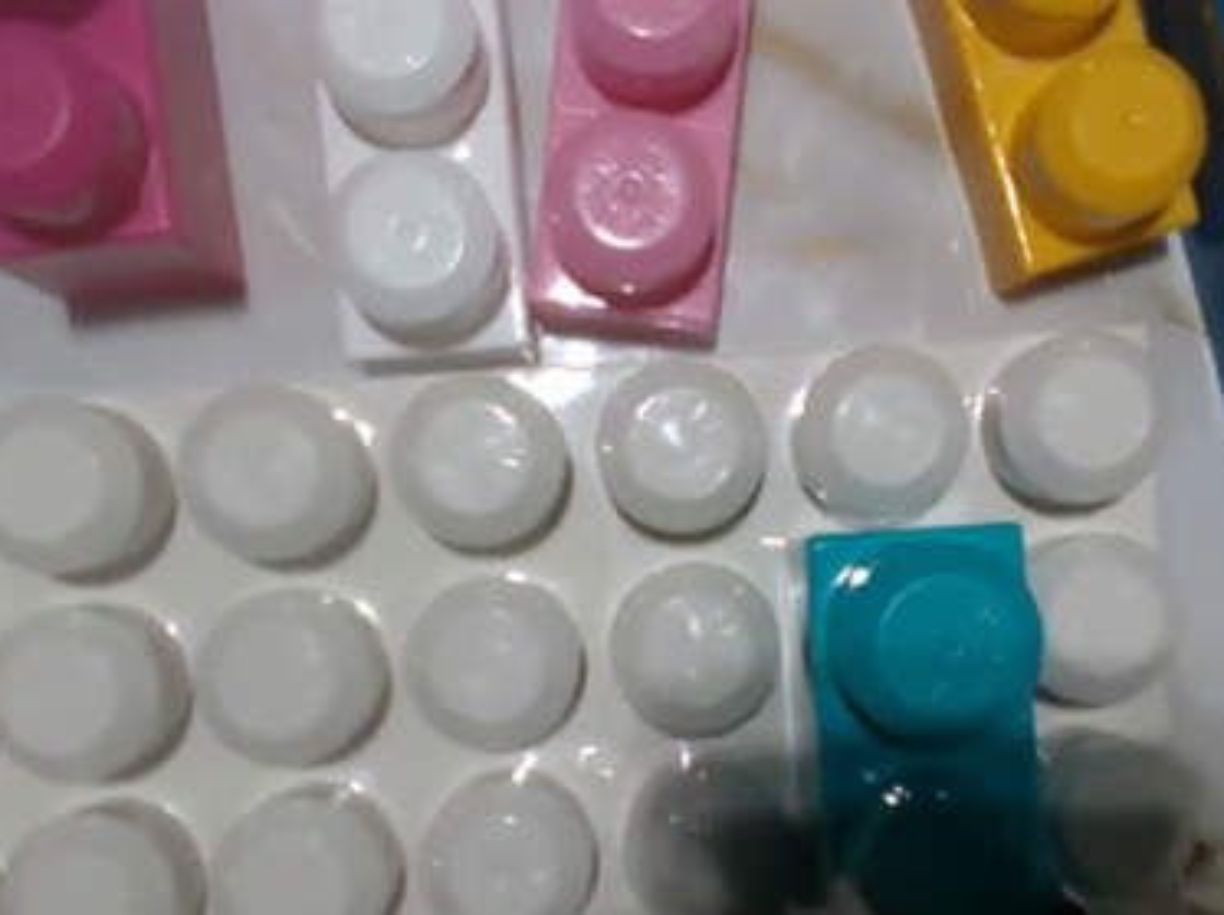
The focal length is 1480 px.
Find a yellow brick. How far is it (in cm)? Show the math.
Location: (1038, 60)
Opposite edges: (952, 150), (1187, 79)
Apparent size = sqrt((1187 - 952)^2 + (150 - 79)^2) = 245 px
True size ≈ 4.3 cm
Depth = focal length * true size / apparent size = 1480 * 4.3 / 245 = 26.0 cm
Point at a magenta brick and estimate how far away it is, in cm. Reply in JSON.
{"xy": [73, 116], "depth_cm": 20.7}
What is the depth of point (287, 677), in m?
0.228
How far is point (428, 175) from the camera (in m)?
0.228
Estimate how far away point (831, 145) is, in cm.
26.5
